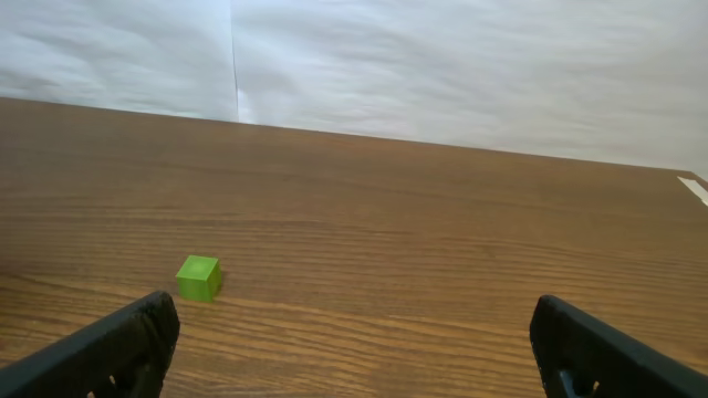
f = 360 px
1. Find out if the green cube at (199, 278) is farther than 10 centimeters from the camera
yes
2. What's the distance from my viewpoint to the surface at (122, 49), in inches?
22.7 inches
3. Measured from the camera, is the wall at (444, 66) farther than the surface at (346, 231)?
yes
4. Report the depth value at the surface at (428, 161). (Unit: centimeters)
56.3 centimeters
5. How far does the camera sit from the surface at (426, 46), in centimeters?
53.9 centimeters
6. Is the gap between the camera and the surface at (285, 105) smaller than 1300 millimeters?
yes
